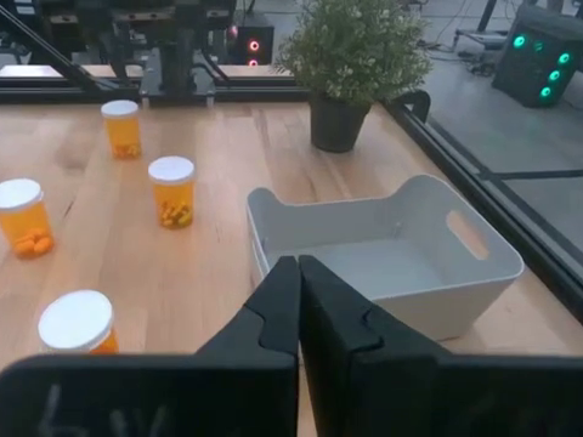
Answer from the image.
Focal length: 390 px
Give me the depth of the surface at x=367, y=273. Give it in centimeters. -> It's 39.2cm away.
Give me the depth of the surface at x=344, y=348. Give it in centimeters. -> It's 6.3cm away.
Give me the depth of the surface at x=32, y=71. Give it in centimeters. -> It's 66.1cm away.
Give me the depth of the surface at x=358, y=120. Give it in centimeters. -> It's 54.4cm away.
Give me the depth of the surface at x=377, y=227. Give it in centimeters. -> It's 42.0cm away.
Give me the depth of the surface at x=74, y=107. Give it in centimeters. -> It's 60.7cm away.
